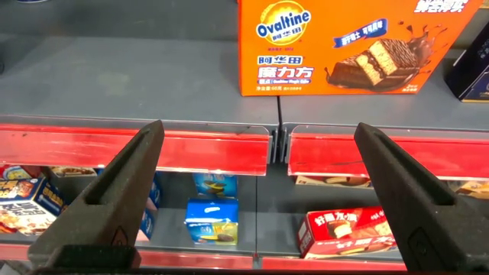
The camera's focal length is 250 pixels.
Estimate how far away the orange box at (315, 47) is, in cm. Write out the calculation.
Physical span ≈ 18.9 cm
Edges: (239, 47), (448, 47)
Span in the image = 448 - 239 = 209 px
Depth = focal length * physical span / span in the image = 250 * 18.9 / 209 = 22.6 cm
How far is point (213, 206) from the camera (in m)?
0.482
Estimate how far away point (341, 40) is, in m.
0.221
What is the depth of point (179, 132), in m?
0.231
